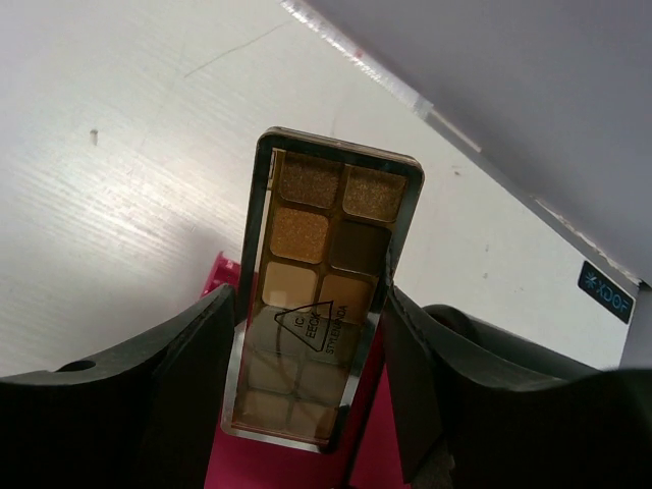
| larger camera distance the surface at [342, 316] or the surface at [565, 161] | the surface at [565, 161] |
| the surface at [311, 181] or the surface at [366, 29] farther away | the surface at [366, 29] |
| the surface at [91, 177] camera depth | 26 centimetres |
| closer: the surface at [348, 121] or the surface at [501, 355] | the surface at [501, 355] |
